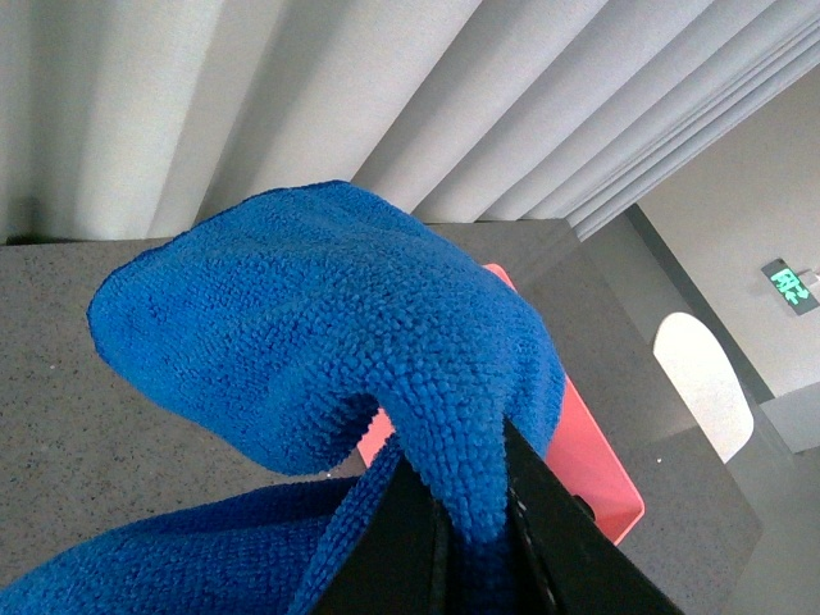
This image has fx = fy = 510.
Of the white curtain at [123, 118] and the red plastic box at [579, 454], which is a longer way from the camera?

red plastic box

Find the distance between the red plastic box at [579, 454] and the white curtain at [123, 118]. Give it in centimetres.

54.4

